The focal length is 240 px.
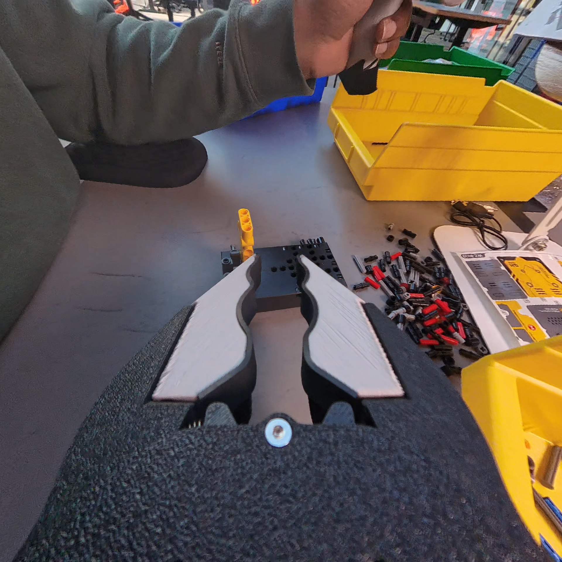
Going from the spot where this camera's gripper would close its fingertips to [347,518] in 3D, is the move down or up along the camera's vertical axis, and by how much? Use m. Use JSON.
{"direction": "down", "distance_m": 0.055}

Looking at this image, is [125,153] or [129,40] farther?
[125,153]

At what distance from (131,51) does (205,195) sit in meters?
0.164

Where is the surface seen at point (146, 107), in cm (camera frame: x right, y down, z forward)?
(-16.5, -21.2, 28.8)

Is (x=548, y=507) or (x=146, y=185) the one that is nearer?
(x=548, y=507)

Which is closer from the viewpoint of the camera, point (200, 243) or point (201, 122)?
point (200, 243)

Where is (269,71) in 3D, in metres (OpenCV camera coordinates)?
(-0.011, -0.200, 0.225)

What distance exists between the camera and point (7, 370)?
0.539ft

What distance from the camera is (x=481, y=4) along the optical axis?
13.146 ft

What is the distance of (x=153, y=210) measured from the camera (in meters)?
0.280

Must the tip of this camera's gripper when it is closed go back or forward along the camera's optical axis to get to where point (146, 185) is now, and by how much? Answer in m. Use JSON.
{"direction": "forward", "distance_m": 0.151}

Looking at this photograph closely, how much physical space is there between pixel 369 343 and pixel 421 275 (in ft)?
0.693

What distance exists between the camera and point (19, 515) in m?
0.124

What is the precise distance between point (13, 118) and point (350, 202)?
369 mm

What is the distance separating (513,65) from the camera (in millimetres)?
3776

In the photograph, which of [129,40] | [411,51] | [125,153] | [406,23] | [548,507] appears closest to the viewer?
[548,507]

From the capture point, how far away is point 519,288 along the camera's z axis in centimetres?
23.8

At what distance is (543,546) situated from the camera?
0.130 metres

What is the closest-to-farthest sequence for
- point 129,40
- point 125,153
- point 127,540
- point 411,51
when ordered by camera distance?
point 127,540 < point 129,40 < point 125,153 < point 411,51

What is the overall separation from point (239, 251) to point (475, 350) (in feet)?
0.730

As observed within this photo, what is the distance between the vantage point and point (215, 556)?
0.121 feet

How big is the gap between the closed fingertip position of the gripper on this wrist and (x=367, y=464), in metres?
0.119

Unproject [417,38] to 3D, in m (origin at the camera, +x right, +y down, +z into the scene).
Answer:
(1.691, -3.013, 2.926)

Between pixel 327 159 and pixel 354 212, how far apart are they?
13.9 cm

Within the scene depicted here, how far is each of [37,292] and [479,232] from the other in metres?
0.480

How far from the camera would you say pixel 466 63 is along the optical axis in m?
0.566

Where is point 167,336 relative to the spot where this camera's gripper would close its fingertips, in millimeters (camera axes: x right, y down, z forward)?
(-38, 33, -73)
